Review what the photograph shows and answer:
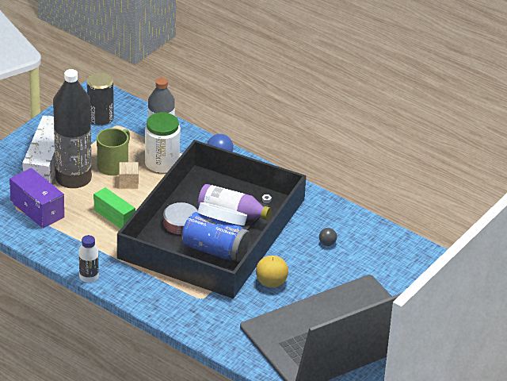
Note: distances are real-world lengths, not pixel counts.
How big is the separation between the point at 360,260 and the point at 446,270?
651mm

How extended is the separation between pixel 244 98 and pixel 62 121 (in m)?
1.739

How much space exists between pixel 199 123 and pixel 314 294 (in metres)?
1.810

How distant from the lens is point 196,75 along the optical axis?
637.9cm

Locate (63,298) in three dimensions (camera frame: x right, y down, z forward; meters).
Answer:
(-0.535, 0.305, 5.520)

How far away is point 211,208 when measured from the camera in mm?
4512

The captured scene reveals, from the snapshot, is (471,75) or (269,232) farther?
(471,75)

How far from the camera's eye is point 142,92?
629.3 cm

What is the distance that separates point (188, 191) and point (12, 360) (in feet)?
2.935

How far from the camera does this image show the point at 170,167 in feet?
15.689

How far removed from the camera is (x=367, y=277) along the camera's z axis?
450.5 centimetres

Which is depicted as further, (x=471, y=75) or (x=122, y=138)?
(x=471, y=75)

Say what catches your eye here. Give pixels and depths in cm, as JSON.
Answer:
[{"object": "bottle", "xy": [234, 202], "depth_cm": 461.3}]

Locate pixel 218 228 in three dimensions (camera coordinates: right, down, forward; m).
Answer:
(-0.081, 0.088, 4.506)

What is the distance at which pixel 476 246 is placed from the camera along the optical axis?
401.9cm

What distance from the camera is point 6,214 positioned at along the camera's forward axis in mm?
4647

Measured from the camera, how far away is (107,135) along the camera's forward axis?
15.704ft
